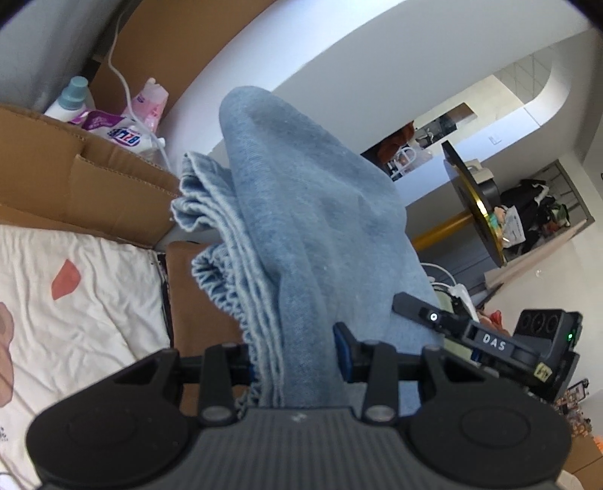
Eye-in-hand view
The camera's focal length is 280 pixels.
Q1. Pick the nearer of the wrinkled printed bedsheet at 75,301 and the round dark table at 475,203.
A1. The wrinkled printed bedsheet.

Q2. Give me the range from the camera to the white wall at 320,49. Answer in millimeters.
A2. 285 mm.

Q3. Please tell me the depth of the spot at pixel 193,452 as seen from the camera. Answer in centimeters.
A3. 4.4 cm.

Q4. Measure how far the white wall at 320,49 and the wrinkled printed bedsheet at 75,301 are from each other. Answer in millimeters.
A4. 530 mm.

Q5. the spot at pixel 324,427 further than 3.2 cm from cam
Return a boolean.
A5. True

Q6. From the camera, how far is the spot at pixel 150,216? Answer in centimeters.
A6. 43.2 cm.

